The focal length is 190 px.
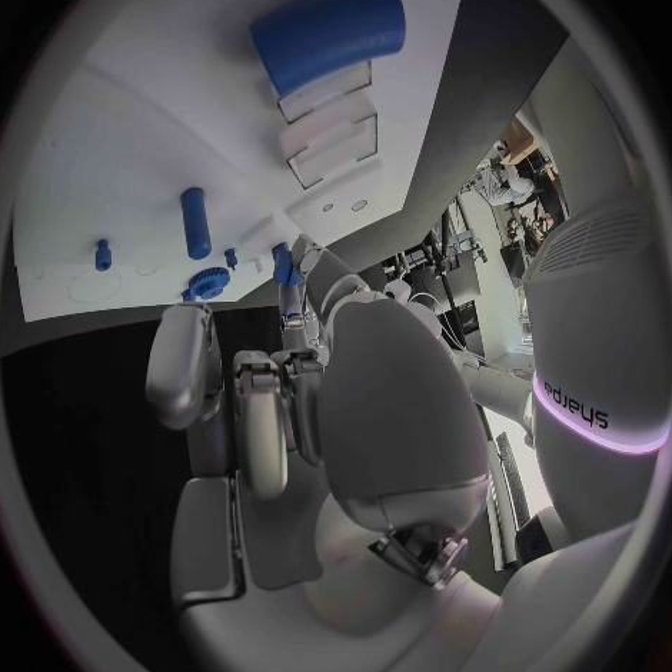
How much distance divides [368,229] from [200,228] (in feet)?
1.070

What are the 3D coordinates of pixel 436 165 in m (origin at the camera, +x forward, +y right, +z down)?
(0.206, 0.142, -0.191)

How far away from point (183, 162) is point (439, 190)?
0.377 meters

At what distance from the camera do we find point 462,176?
248 millimetres

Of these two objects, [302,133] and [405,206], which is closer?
[302,133]

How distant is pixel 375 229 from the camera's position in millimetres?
371

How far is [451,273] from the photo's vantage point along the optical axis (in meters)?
1.396

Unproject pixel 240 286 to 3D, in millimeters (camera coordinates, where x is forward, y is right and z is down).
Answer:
(316, -172, -72)

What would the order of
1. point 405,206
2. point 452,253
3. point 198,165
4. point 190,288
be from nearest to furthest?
point 198,165, point 190,288, point 405,206, point 452,253

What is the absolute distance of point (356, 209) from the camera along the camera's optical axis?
0.240m

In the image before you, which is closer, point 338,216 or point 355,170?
point 355,170

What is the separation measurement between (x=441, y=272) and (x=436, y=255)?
0.069 meters

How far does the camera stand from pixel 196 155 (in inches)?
2.81

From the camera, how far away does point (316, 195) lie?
0.179m

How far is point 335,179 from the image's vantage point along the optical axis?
0.546ft

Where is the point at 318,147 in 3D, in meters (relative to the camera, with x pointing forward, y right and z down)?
(0.105, -0.012, -0.101)

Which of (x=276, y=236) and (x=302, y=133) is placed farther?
(x=276, y=236)

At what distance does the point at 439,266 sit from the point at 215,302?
863 millimetres

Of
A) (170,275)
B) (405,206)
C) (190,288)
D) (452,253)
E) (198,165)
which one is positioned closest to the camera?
(198,165)

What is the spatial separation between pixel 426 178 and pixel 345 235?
156 mm

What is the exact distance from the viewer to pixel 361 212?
0.256 m

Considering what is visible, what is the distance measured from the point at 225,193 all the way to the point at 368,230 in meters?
0.303

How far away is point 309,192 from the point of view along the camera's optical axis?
171 millimetres
